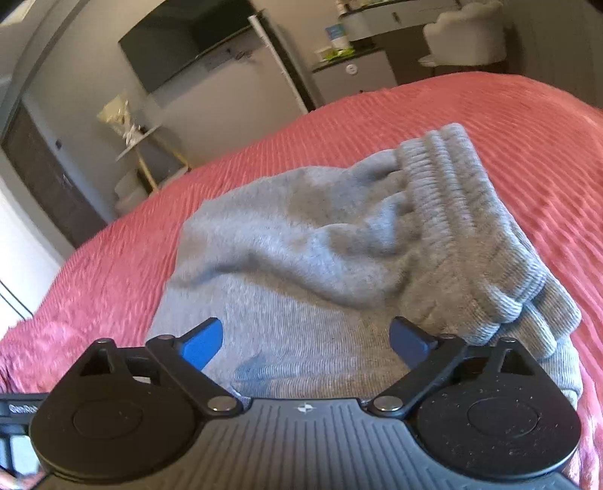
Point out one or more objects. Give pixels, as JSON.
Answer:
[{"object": "ribbed waistband", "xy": [470, 225]}]

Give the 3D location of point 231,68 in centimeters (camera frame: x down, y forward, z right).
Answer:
(-126.7, 151.5, -49.5)

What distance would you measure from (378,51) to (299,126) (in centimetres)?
98.7

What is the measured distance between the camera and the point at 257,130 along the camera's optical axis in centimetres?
180.9

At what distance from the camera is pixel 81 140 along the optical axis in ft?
5.92

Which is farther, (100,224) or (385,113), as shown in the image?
(100,224)

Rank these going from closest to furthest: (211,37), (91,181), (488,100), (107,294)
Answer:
(488,100) → (107,294) → (211,37) → (91,181)

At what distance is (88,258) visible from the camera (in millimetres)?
684

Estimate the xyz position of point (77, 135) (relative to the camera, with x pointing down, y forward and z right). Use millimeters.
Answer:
(-1138, 1765, -2101)

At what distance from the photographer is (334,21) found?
120.9cm

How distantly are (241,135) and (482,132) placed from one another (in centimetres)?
185.6

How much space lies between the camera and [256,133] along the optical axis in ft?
6.00

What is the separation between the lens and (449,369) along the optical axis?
0.227 feet

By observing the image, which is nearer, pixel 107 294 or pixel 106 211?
pixel 107 294

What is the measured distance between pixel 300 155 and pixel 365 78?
1100 mm

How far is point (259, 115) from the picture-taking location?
5.713ft

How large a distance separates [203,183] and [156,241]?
155mm

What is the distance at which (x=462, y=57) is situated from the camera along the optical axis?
34.76 inches
